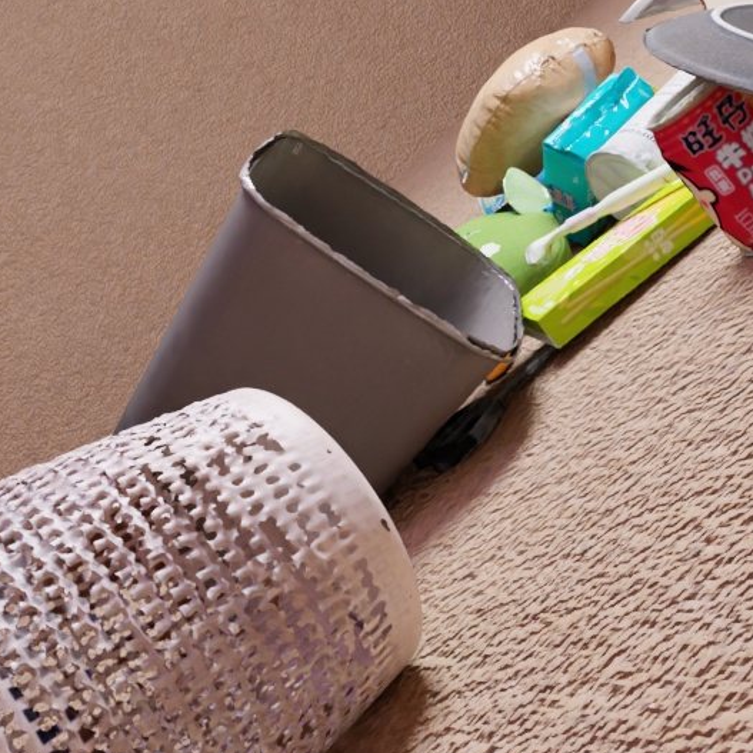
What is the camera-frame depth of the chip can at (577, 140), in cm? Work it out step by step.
Opposite edges: (485, 213), (634, 70)
Physical size across the view ≈ 19.3 cm
Apparent size = √((634 - 485)² + (213 - 70)²) = 207 px
Focal length ≈ 1310 px
Depth = focal length × physical size / apparent size = 1310 × 19.3 / 207 = 122.1 cm
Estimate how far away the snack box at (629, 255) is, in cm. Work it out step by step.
Opposite edges: (527, 334), (696, 200)
Physical size across the view ≈ 14.3 cm
Apparent size = √((696 - 527)² + (334 - 200)²) = 216 px
Depth = focal length × physical size / apparent size = 1310 × 14.3 / 216 = 86.7 cm
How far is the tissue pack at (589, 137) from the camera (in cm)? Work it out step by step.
Opposite edges: (635, 73), (570, 241)
Physical size across the view ≈ 14.3 cm
Apparent size = √((635 - 570)² + (241 - 73)²) = 180 px
Depth = focal length × physical size / apparent size = 1310 × 14.3 / 180 = 104.1 cm
